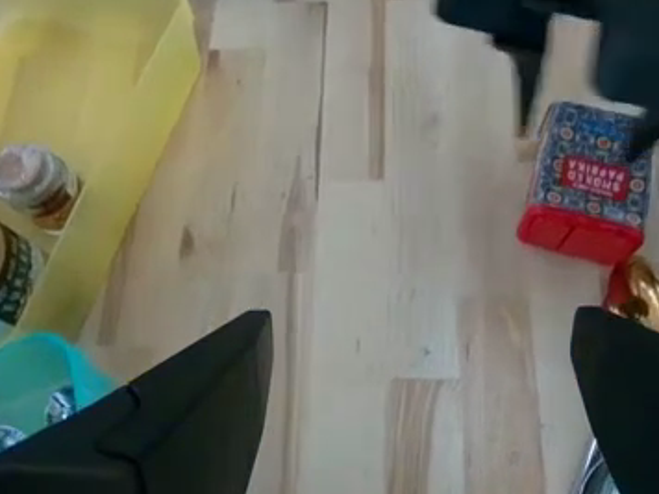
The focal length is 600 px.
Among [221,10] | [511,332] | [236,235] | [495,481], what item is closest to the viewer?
[495,481]

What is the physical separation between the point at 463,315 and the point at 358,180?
0.112 meters

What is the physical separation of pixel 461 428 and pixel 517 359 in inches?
2.01

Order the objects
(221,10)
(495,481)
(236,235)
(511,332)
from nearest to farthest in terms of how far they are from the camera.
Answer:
1. (495,481)
2. (511,332)
3. (236,235)
4. (221,10)

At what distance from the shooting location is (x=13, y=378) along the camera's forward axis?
13.37 inches

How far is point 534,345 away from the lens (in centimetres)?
34.6

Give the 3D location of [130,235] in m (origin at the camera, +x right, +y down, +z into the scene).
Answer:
(-0.129, -0.007, 0.400)

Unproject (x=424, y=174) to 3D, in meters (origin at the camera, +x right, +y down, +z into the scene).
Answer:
(0.063, -0.048, 0.393)

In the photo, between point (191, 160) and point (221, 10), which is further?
point (221, 10)

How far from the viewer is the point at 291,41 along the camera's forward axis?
0.444 m

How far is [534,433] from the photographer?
0.328 m

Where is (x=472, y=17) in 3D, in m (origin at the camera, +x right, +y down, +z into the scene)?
(0.065, -0.105, 0.266)

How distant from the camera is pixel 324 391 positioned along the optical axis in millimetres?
350

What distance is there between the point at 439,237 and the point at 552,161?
8.3cm

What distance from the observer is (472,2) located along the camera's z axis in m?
0.262

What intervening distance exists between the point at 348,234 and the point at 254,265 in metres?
0.063

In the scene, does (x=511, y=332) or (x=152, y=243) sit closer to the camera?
(x=511, y=332)

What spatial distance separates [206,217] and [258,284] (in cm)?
5.9

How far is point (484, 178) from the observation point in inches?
15.26

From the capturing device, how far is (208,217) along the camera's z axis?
0.398 metres

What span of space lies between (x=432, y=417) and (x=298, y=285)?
0.366ft

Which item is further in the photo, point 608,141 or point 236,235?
point 236,235

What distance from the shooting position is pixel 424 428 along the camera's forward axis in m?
0.336
